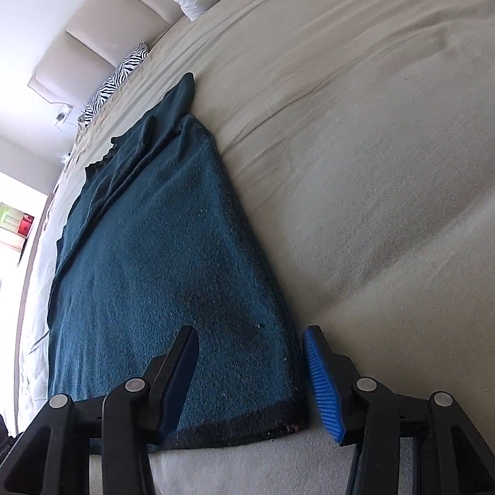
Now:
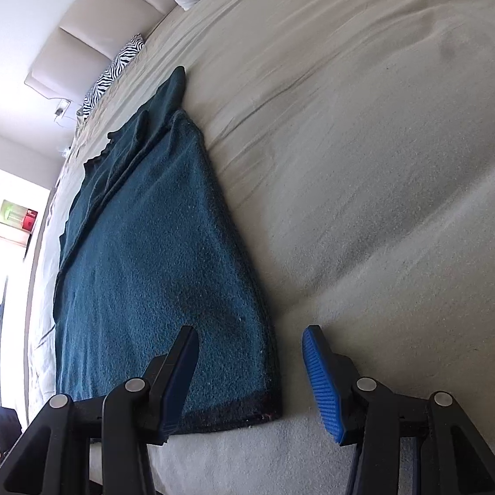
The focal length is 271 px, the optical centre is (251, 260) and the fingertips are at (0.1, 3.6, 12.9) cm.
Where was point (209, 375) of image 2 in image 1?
[223, 386]
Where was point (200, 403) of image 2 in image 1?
[213, 416]
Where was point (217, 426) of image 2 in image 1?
[233, 440]
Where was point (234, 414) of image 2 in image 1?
[253, 427]
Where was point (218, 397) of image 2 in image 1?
[235, 409]
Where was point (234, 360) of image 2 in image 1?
[252, 369]
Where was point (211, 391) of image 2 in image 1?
[226, 402]
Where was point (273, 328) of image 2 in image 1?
[297, 335]
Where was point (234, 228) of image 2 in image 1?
[252, 232]
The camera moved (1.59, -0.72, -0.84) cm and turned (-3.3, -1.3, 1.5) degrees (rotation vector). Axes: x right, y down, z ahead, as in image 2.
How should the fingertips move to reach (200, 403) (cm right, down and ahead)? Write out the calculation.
Match in image 1: (213, 416)
Lens distortion: too large to triangulate
Depth ~ 15.3 cm
Right of the camera ~ -3.3 cm
Down from the camera ~ 9.1 cm
Offset = (right, down, depth) - fingertips = (-3.3, 9.1, 15.3) - (0.1, 3.6, 12.9) = (-3.4, 5.5, 2.4) cm
Would the fingertips close on that exact spot? no
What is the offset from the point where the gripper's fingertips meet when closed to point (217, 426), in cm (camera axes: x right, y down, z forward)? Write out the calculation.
Match in image 1: (233, 440)
Lens distortion: too large to triangulate
Depth ~ 14.3 cm
Right of the camera ~ -2.1 cm
Down from the camera ~ 10.2 cm
Offset = (right, down, depth) - fingertips = (-2.1, 10.2, 14.3) - (0.1, 3.6, 12.9) = (-2.2, 6.6, 1.4) cm
Would the fingertips close on that exact spot? no
